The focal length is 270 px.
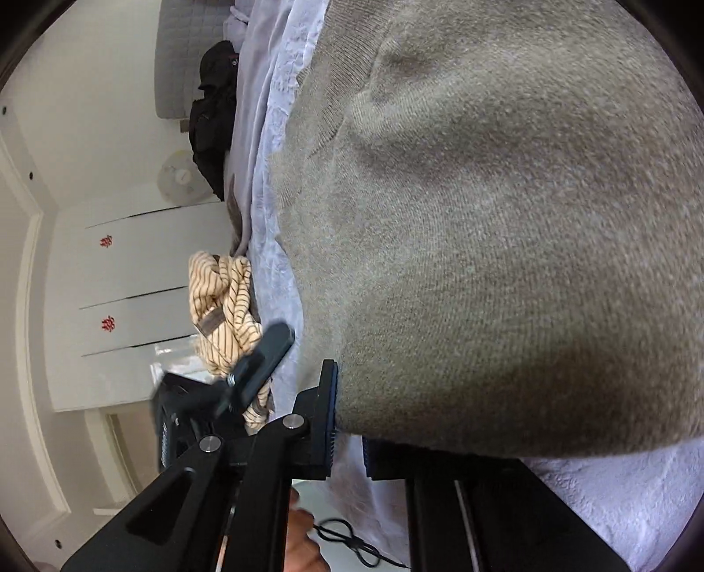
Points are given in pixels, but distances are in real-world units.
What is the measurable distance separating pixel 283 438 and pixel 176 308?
74.43 inches

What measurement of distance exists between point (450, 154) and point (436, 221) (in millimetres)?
29

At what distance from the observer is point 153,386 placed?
137.5cm

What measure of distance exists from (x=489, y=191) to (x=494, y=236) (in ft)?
0.053

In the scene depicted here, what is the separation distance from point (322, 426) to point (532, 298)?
0.075 meters

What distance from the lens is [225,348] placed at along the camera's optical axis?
2.116ft

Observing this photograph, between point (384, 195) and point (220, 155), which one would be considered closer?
point (384, 195)

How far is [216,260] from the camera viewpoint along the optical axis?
69.8 centimetres

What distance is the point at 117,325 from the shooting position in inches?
52.57

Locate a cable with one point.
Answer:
(347, 541)

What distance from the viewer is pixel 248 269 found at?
71.6 cm

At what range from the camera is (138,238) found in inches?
59.76

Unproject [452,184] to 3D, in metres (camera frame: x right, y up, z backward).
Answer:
(0.041, 0.044, -0.092)

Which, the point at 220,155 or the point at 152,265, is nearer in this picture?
the point at 220,155

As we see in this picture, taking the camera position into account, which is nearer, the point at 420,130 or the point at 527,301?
the point at 527,301

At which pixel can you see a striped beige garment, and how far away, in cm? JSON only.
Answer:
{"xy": [224, 303], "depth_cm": 66.7}

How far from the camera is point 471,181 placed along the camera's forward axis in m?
0.084

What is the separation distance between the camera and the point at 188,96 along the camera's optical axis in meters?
1.019

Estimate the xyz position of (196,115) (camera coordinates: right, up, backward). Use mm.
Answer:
(-558, 681, -711)
